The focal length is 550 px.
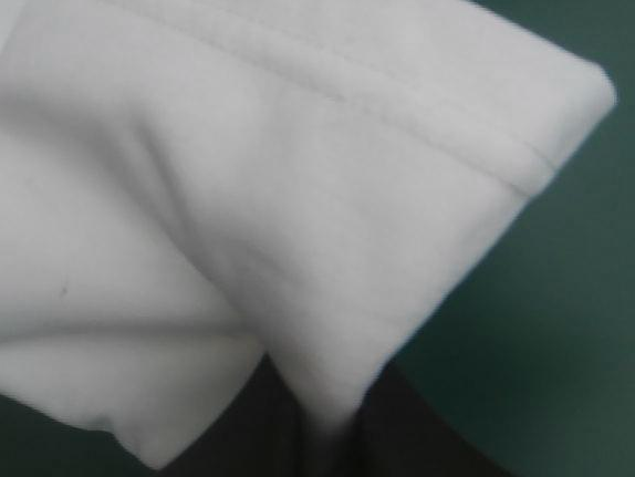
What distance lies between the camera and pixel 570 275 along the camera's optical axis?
0.540 feet

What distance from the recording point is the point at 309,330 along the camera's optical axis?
92 mm

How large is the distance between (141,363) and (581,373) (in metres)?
0.12

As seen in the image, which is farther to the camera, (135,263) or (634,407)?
(634,407)

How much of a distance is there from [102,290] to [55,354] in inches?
0.92

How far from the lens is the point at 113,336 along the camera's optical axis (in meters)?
0.13

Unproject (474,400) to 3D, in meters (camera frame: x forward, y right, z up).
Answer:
(0.170, 0.048, -0.049)

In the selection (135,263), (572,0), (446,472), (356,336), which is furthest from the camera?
(572,0)

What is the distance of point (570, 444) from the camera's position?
0.546 ft

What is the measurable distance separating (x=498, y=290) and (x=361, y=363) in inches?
3.61

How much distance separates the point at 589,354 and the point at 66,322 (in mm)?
144

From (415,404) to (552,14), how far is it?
0.13 metres

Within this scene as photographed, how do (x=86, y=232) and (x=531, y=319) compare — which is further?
(x=531, y=319)

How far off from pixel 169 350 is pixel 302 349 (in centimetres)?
4.9

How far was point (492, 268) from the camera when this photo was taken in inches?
6.65

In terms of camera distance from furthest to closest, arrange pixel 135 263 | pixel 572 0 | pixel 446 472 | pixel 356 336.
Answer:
1. pixel 572 0
2. pixel 135 263
3. pixel 356 336
4. pixel 446 472

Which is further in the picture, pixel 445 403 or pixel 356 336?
pixel 445 403

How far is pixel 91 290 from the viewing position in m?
0.13

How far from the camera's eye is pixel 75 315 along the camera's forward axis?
0.424ft

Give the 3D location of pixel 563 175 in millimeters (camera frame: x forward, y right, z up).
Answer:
(165, 74, 19)

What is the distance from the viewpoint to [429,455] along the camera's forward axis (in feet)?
0.24

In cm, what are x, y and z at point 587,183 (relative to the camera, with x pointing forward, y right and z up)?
(16.3, 8.0, 1.6)

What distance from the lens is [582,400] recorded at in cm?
16.5
